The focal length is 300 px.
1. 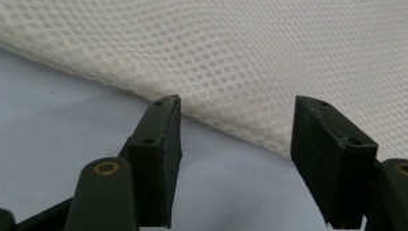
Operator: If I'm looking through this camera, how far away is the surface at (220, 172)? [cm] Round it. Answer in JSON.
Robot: {"estimate_cm": 13}
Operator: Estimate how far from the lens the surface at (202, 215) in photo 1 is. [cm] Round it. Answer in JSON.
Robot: {"estimate_cm": 12}
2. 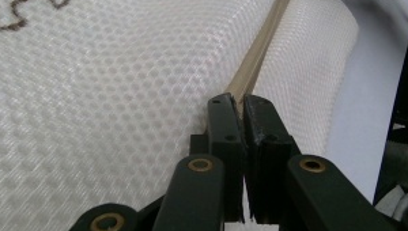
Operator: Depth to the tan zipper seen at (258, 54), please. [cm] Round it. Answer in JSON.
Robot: {"estimate_cm": 17}
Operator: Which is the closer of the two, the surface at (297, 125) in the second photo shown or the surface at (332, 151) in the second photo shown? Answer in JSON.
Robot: {"estimate": "surface at (297, 125) in the second photo shown"}
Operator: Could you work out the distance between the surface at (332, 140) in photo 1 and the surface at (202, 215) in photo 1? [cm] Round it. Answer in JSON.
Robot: {"estimate_cm": 7}
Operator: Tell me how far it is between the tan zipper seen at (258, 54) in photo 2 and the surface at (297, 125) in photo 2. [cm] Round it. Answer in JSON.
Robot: {"estimate_cm": 5}
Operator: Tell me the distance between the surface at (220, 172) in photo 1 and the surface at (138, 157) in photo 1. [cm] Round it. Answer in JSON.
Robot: {"estimate_cm": 6}
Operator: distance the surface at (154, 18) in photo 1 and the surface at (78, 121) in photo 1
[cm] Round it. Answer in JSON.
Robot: {"estimate_cm": 6}
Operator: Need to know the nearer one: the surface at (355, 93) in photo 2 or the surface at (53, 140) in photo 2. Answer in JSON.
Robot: {"estimate": "surface at (53, 140) in photo 2"}
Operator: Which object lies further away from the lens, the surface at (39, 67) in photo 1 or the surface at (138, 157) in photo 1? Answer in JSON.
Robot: {"estimate": "surface at (39, 67) in photo 1"}
